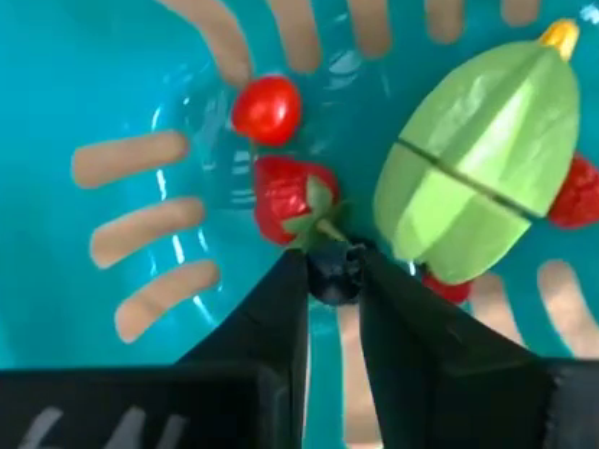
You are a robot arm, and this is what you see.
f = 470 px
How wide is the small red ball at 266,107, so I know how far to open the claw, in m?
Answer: 0.023 m.
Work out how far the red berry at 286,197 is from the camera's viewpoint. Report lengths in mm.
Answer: 162 mm.
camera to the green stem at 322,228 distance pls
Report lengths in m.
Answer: 0.164 m.
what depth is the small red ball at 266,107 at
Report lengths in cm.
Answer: 15.8 cm.
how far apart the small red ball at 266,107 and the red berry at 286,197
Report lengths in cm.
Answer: 3.1 cm.
